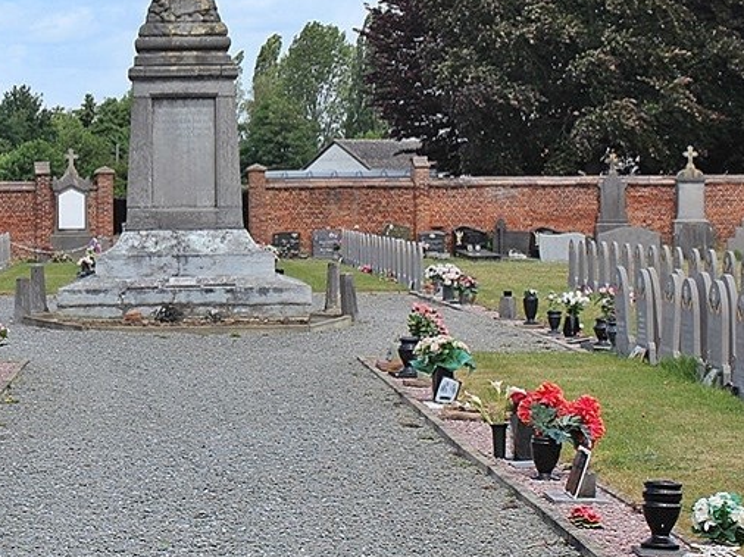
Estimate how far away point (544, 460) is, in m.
11.91
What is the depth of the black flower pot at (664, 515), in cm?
944.5
